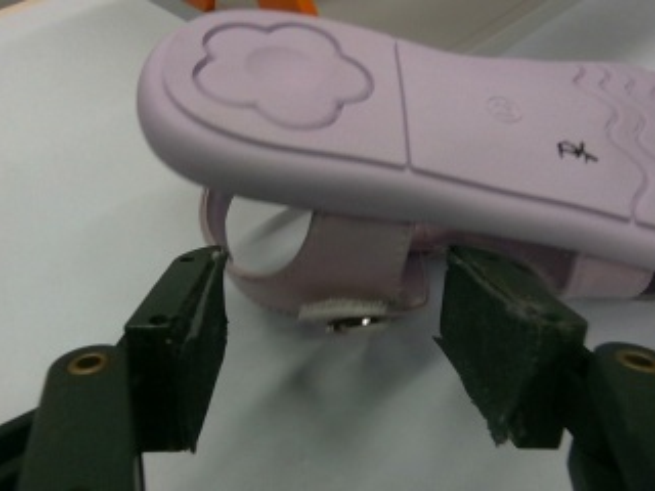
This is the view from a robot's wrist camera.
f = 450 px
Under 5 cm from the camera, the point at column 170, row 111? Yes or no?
No.
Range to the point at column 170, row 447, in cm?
~7.0 cm.
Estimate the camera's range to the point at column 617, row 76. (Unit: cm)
~12.8 cm.
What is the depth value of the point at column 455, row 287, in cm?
~9.3 cm.
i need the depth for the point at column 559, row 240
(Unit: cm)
~9.0 cm.
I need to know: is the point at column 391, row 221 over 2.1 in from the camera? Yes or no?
Yes.
